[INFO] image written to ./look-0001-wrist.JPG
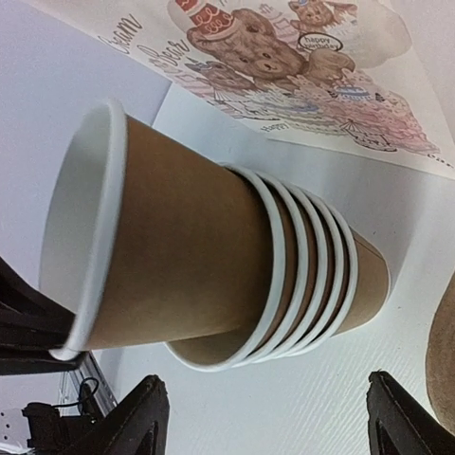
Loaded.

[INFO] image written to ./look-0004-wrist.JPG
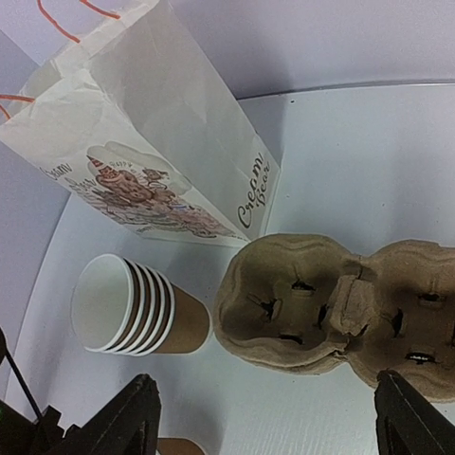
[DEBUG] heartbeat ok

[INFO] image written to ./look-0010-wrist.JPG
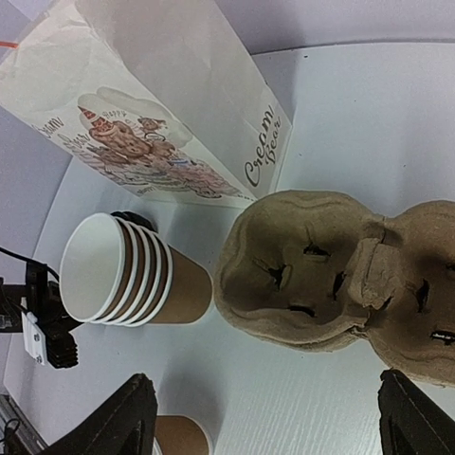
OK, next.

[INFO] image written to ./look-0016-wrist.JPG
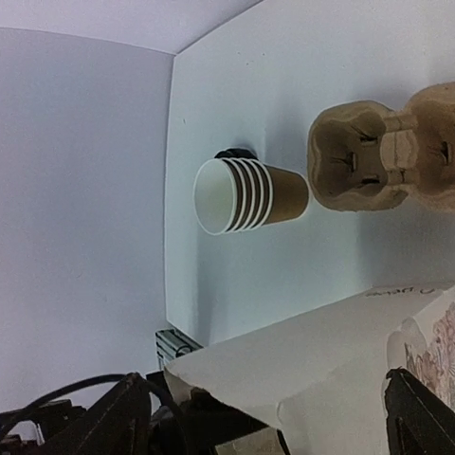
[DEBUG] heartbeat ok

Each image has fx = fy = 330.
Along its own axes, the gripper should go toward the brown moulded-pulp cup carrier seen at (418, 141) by 12.7 cm right and 4.3 cm up.
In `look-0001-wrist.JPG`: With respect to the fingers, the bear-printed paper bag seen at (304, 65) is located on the right.
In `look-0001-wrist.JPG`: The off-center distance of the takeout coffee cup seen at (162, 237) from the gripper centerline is 2.6 cm left.
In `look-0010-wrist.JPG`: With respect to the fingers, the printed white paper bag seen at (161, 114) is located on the left.
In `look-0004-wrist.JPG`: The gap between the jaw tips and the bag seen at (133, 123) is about 19.1 cm.
